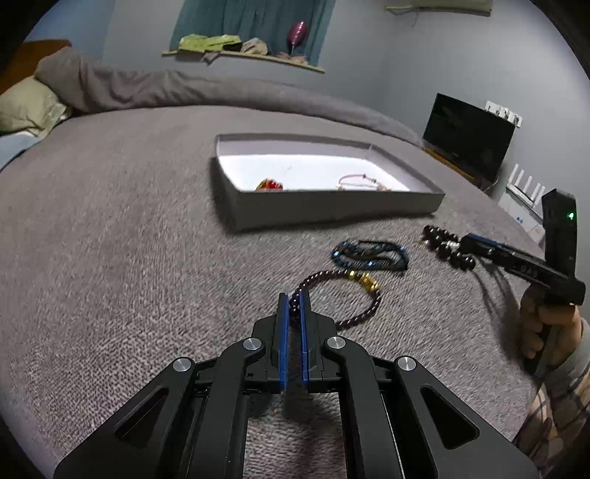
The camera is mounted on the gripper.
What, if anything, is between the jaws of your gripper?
The edge of a dark beaded bracelet
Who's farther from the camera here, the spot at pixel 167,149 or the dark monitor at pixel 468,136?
dark monitor at pixel 468,136
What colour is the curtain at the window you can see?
Blue-teal
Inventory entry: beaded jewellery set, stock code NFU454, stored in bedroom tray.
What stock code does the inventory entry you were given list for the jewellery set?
The stock code listed is NFU454.
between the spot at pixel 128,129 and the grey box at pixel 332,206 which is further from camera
spot at pixel 128,129
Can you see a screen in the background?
Yes, there is a screen on the right side of the background.
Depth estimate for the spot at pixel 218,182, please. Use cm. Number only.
24.3
